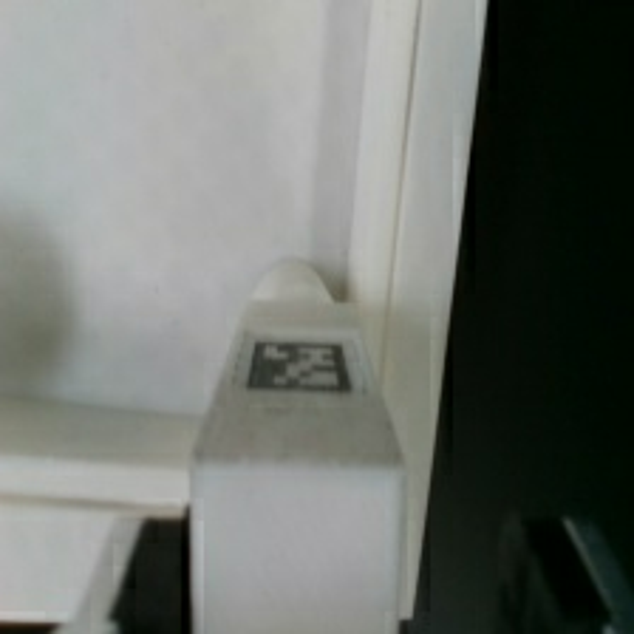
lens-to-point at (505, 261) distance = 17.4 cm
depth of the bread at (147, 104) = Not in view
the held leg at (298, 425) distance from viewpoint = 6.4 cm
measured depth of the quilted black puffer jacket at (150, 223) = Not found
